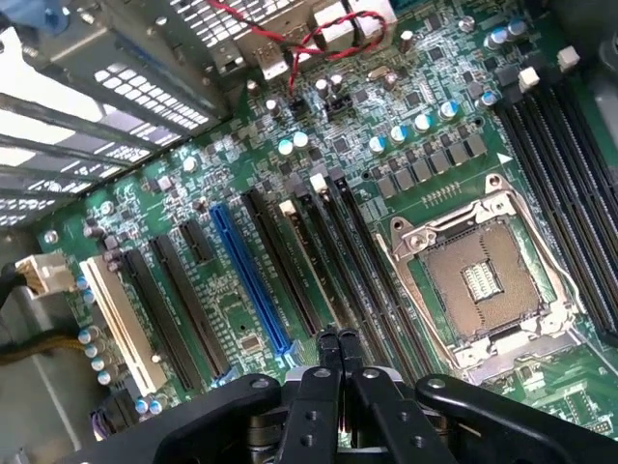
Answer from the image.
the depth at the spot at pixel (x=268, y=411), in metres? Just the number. 0.098
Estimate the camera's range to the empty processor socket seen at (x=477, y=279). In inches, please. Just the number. 8.2
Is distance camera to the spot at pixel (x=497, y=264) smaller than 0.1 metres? no
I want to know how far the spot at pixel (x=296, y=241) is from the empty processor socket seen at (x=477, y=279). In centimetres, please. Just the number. 10.2
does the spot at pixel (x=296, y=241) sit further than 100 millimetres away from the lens yes
